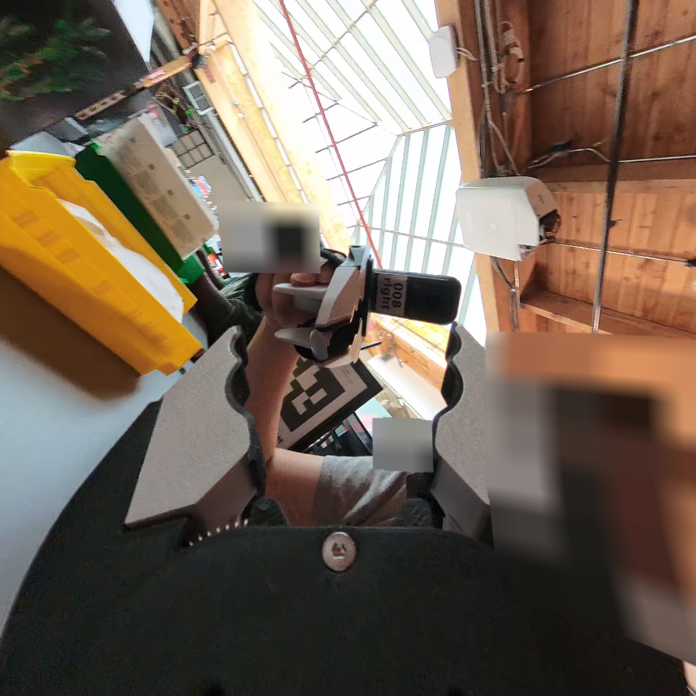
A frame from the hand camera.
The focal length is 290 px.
| closer: the point at (154, 506) or the point at (335, 348) | The point at (154, 506). |
| the point at (509, 95) z distance from camera | 2105 mm. |
| the point at (652, 324) to the point at (45, 466) straight line | 3563 mm. |
| depth of the point at (45, 120) | 280 mm. |
| viewer distance to the point at (45, 466) | 244 mm. |
| the point at (45, 120) to the point at (154, 506) straight line | 416 mm. |
| lens-to-point at (102, 110) distance | 791 mm. |
